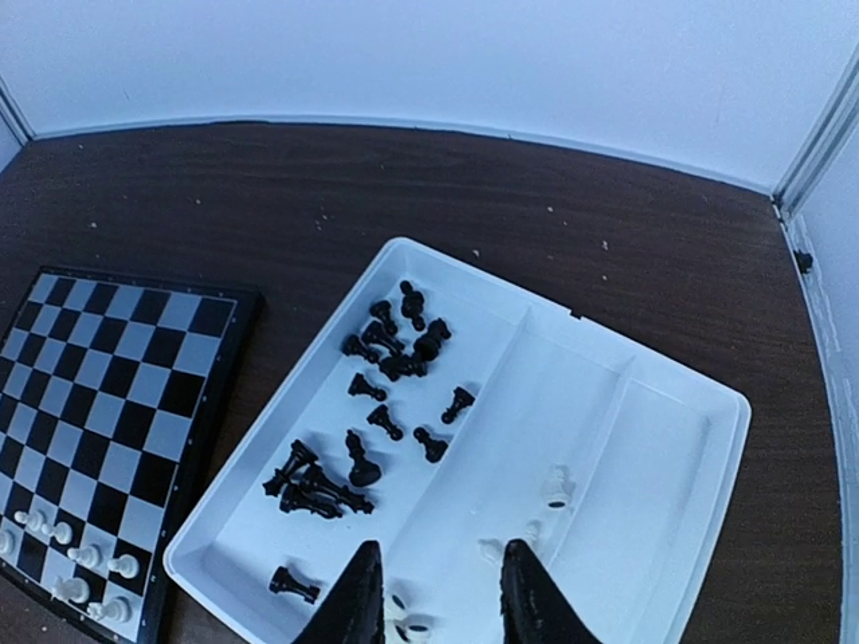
left shift needed to align gripper with the white divided tray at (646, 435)? -> No
how far forward along the approach axis is the board at (117, 362) relative to the finger tips -> 192mm
How far is the white divided tray in front of your fingers, counting only the direction they point? -> 163mm
To get the white pawn at (126, 564) straight ahead of the gripper, up or down in its camera view? -> Down
Robot, how far forward along the approach axis is the white pawn at (126, 564) from your fingertips? -> 68mm
Estimate how far the white pawn at (126, 564) sits to the left or right of the gripper tips. -> Left by 196mm
